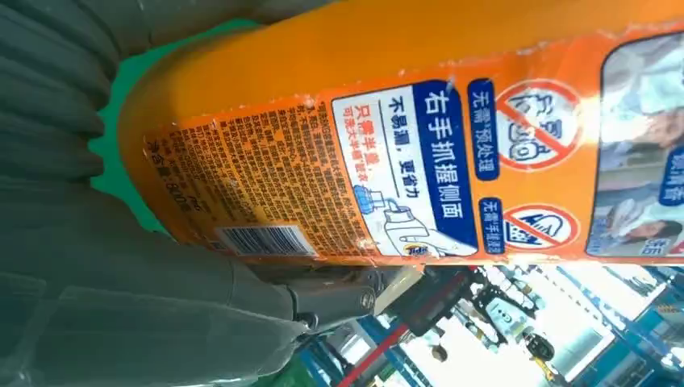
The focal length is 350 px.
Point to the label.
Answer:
(420, 169)

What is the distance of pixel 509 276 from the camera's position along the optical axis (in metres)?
3.178

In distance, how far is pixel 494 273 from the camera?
3216 millimetres
